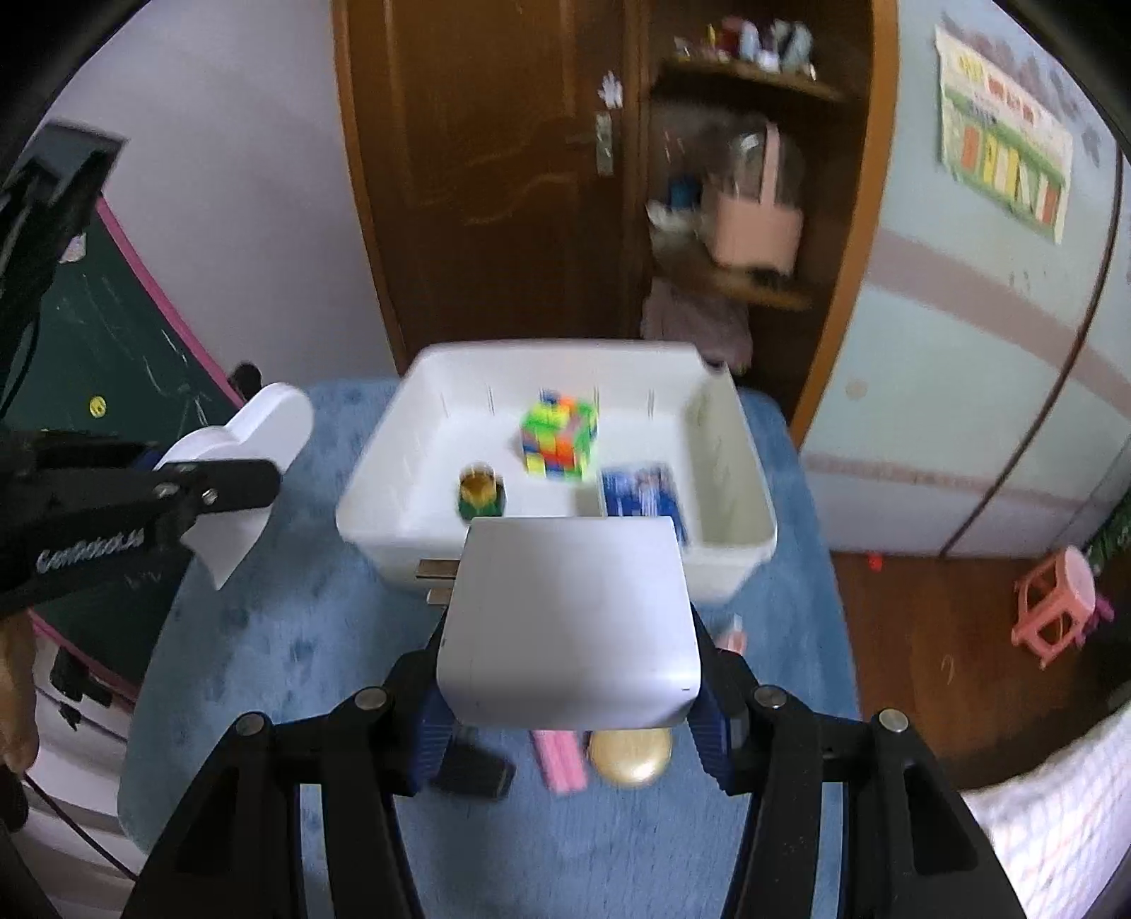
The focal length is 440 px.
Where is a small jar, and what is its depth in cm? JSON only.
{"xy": [481, 492], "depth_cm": 35.9}
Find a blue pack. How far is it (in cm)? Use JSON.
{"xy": [644, 499], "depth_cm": 31.7}
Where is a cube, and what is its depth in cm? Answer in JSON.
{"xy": [560, 442], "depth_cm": 38.0}
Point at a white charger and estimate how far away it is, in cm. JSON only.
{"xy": [570, 623], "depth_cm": 9.2}
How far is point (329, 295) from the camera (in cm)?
105.7
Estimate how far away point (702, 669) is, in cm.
8.6
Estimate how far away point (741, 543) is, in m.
0.32
